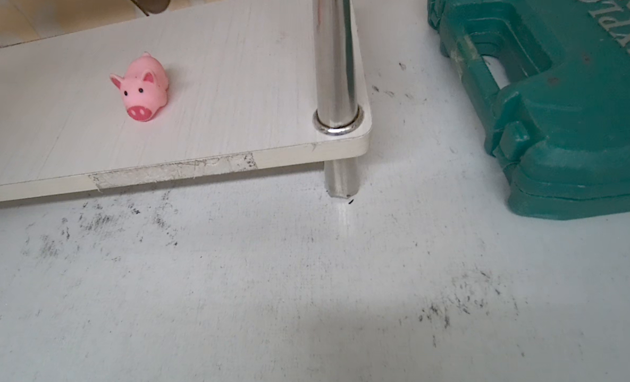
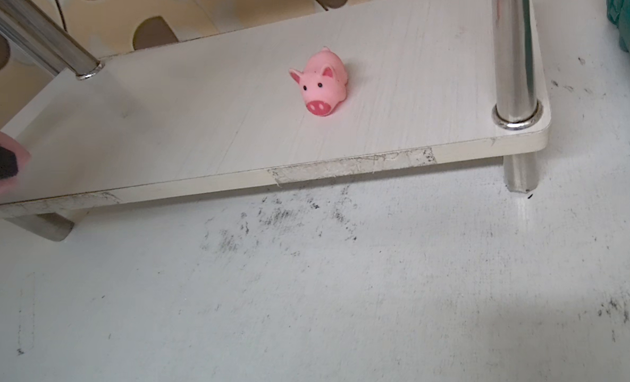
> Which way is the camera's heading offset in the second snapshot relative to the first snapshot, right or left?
Left.
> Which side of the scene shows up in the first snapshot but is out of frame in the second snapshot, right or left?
Right.
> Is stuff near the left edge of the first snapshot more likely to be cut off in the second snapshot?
No.
